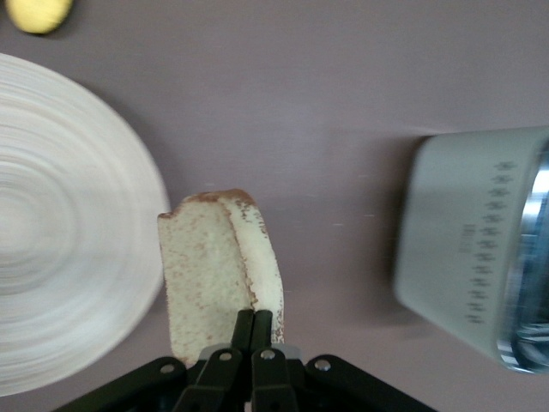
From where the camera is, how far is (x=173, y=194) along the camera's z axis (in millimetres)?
361

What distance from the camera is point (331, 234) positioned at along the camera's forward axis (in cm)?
43.0

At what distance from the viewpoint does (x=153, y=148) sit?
348 mm

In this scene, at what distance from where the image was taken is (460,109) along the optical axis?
0.471 metres

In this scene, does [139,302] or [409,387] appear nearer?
[139,302]

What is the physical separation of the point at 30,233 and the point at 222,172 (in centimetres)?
19.8

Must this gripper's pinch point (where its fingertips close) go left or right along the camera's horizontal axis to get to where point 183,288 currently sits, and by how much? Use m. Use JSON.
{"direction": "left", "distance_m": 0.040}

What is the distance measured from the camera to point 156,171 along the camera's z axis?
0.353 metres

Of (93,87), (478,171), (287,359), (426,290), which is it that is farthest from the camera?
(426,290)

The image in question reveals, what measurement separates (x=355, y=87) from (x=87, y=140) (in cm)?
30.7

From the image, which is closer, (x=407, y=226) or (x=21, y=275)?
(x=21, y=275)

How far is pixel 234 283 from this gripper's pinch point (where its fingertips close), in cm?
2.4

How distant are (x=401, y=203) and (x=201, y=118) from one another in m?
0.289

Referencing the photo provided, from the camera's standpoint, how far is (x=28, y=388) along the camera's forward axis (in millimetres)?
334

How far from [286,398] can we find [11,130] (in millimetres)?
342

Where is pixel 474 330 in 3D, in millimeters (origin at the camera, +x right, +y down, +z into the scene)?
(202, 125, 334)

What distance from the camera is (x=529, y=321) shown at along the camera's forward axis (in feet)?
1.015

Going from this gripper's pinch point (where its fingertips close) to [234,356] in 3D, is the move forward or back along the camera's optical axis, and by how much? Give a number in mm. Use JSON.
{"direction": "back", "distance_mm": 47}

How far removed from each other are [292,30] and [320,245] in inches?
10.15

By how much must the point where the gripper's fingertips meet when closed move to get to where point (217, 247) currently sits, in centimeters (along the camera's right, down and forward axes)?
(-2.0, -3.9, 0.7)

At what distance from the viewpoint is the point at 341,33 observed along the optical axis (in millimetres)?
397

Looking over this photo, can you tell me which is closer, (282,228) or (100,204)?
(100,204)

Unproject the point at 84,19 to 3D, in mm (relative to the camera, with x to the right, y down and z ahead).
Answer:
(-182, -178, 312)

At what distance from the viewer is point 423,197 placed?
1.383 ft

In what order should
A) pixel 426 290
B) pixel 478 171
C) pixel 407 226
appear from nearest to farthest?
pixel 478 171 → pixel 426 290 → pixel 407 226

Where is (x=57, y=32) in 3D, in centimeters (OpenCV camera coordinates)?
(-20.5, -16.4, 30.7)

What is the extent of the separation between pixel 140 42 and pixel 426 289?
422 mm
